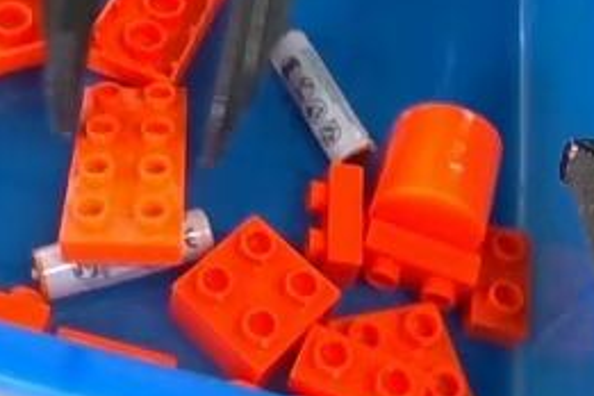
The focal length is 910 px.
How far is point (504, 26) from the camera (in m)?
0.29
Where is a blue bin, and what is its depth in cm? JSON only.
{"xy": [542, 121], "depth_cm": 25.2}
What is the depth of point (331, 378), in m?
0.20
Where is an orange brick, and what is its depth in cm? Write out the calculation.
Location: (128, 171)
Endpoints: (71, 167), (185, 177)
Span in the image = √((185 - 71)² + (177 - 167)²) = 114 px
True span ≈ 2.9 cm
Depth = focal length · true span / span in the image = 910 · 2.9 / 114 = 23.1 cm
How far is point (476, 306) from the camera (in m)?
0.22
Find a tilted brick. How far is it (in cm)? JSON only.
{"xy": [167, 1], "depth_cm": 27.6}
